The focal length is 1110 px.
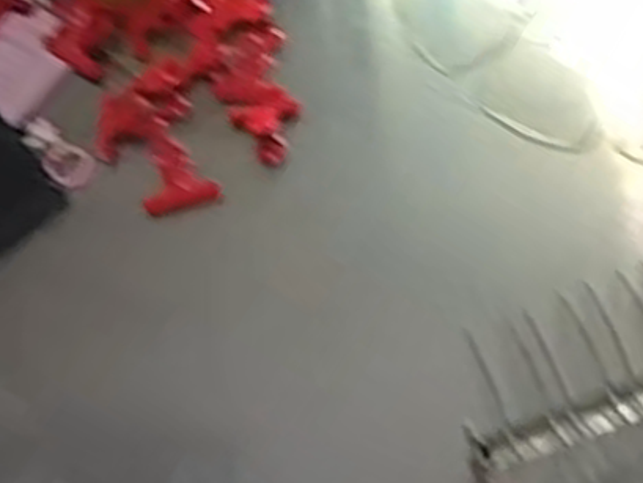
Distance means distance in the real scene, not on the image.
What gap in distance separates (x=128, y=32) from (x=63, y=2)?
0.048 m

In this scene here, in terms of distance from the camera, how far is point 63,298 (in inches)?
23.83

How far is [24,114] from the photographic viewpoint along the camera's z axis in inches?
25.67

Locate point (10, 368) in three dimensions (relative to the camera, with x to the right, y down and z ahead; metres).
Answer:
(-0.152, 0.063, 0.588)

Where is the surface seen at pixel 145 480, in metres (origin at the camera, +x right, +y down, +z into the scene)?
(-0.083, 0.116, 0.561)

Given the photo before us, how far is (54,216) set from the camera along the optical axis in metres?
0.624

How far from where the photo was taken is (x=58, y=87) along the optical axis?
2.154 ft

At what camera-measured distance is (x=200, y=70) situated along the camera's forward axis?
650mm

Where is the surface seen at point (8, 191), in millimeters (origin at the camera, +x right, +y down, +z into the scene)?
(-164, -27, 629)

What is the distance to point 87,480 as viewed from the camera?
1.823 feet

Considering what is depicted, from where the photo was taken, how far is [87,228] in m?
0.622

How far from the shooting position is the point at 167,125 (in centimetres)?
63.8

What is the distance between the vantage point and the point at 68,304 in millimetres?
604
